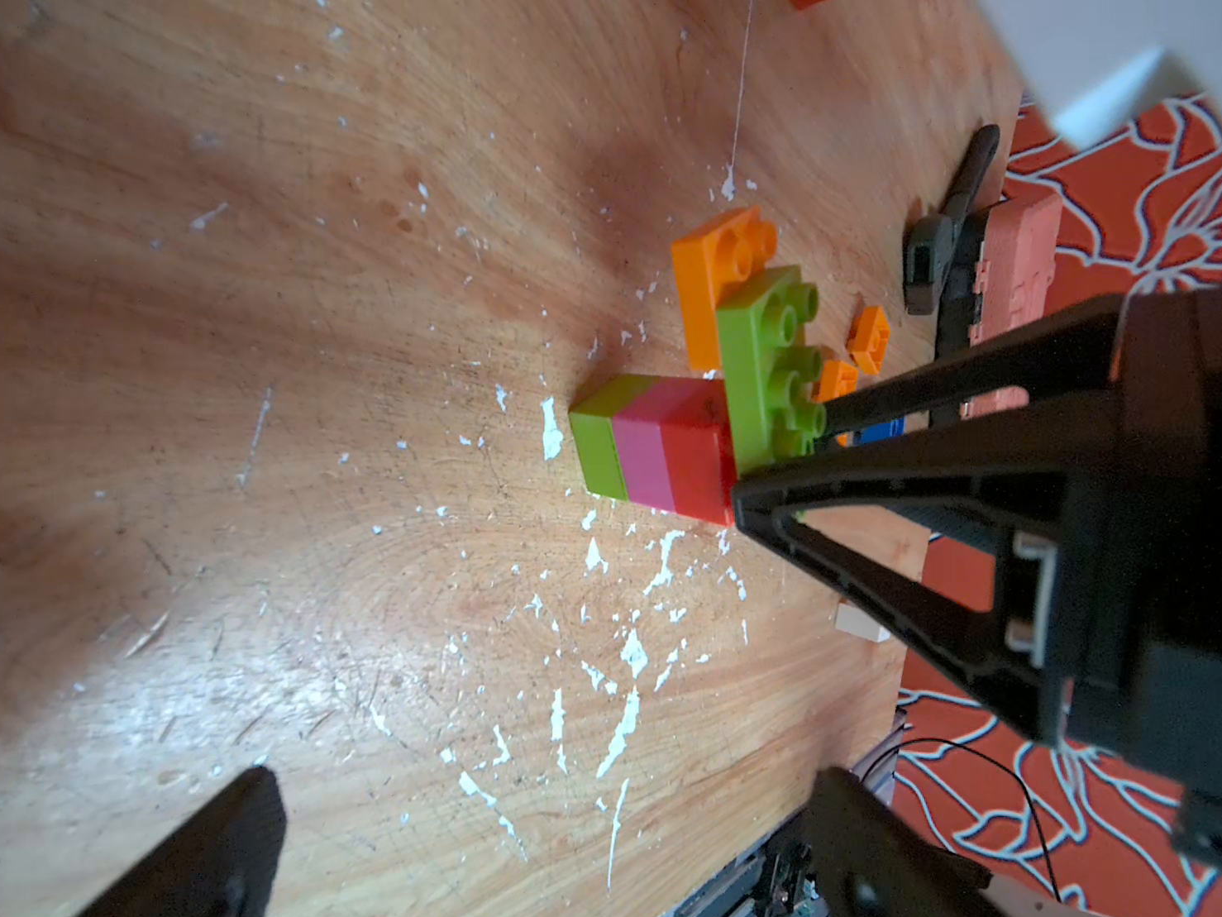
Not the length, the width: how wide is the studs-up lime brick @ (x=767, y=360) in cm? Return JSON.
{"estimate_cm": 2.7}
How much distance separates the camera from the studs-up lime brick @ (x=767, y=360) in cm? Return JSON.
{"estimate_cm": 14.8}
